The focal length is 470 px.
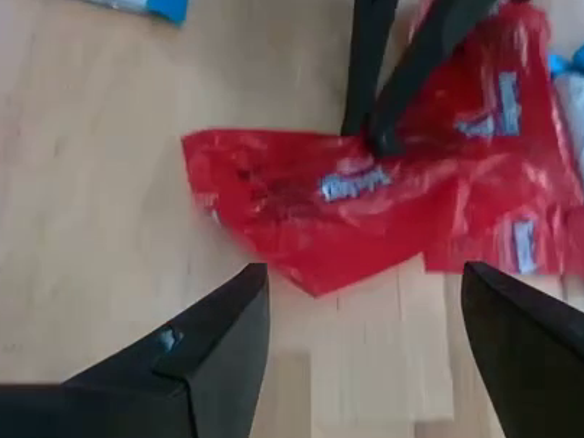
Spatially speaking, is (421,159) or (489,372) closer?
(489,372)

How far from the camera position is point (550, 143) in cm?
16.3

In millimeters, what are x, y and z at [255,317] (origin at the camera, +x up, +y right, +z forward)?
(-18, -6, 86)

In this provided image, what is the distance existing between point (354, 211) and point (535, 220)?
2.55 inches

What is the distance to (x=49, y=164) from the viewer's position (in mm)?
144

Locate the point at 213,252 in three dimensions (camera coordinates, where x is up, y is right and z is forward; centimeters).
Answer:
(-1.0, -2.3, 14.3)

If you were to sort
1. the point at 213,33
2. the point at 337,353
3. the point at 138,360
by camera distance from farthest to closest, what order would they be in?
the point at 213,33 → the point at 337,353 → the point at 138,360

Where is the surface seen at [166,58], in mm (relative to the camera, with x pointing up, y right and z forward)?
(53, -41, 159)

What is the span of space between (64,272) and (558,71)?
0.185 m

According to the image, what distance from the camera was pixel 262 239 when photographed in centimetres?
14.2

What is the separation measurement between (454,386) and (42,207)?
13.2 cm

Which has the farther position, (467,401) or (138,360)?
(467,401)

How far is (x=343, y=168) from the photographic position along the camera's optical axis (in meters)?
0.155

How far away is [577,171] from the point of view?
159 mm

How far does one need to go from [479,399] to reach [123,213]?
0.121 metres

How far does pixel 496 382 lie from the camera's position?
0.288 feet

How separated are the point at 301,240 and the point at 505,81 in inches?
3.90

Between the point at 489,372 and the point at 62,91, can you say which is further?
the point at 62,91

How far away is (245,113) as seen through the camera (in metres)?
0.157

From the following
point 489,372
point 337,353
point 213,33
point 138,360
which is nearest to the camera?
point 138,360

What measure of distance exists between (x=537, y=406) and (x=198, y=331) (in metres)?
0.056

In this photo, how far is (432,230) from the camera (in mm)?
151

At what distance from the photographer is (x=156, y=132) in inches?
5.95
